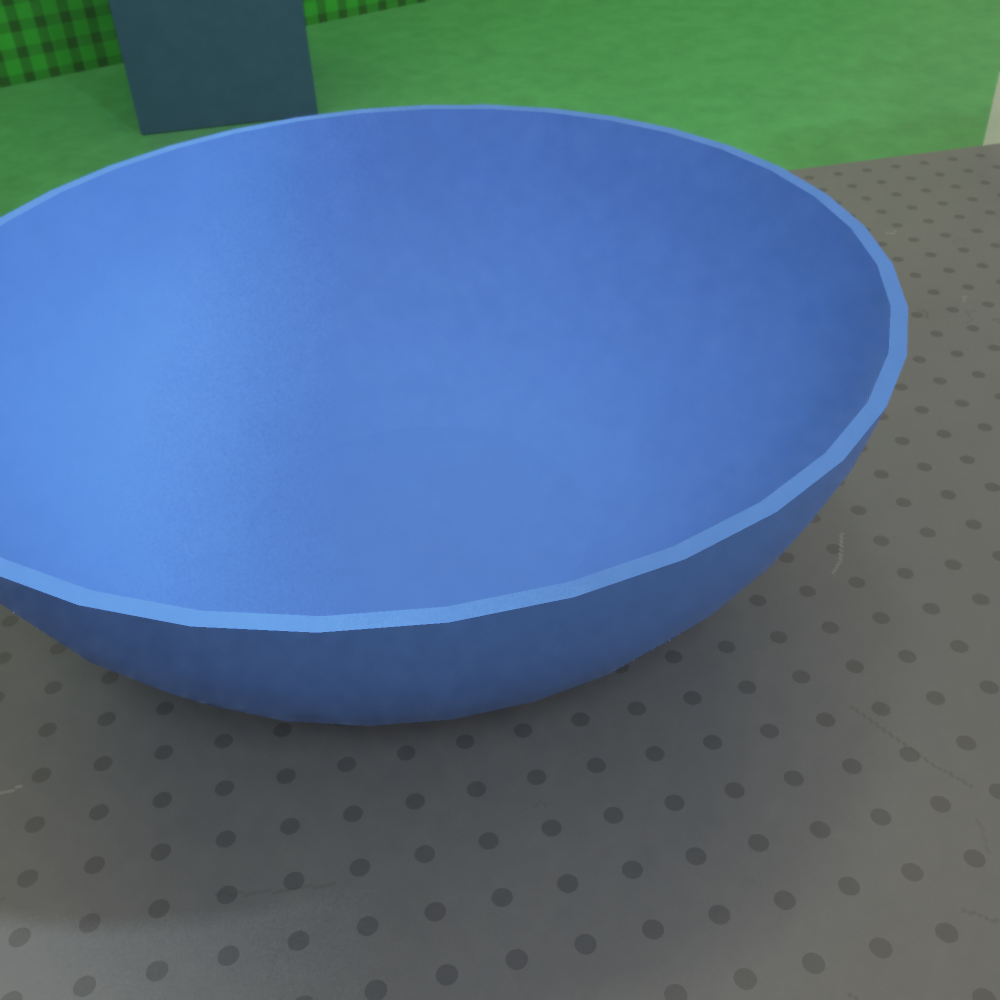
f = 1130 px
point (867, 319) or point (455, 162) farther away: point (455, 162)
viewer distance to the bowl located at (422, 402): 1.0 feet
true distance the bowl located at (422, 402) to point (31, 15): 9.1 feet
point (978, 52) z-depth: 8.4 feet
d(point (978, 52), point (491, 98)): 3.7 feet
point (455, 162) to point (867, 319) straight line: 0.4 feet
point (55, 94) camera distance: 8.5 feet
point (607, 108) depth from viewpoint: 7.8 feet
